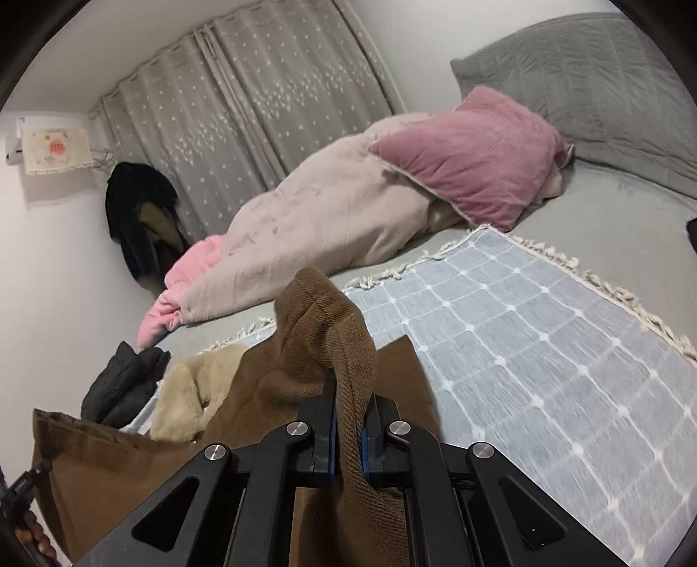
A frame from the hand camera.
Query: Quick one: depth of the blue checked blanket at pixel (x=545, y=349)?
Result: 25.3 cm
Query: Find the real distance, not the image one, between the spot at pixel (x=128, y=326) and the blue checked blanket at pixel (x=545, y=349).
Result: 207.0 cm
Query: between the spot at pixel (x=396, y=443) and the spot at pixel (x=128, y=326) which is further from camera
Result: the spot at pixel (x=128, y=326)
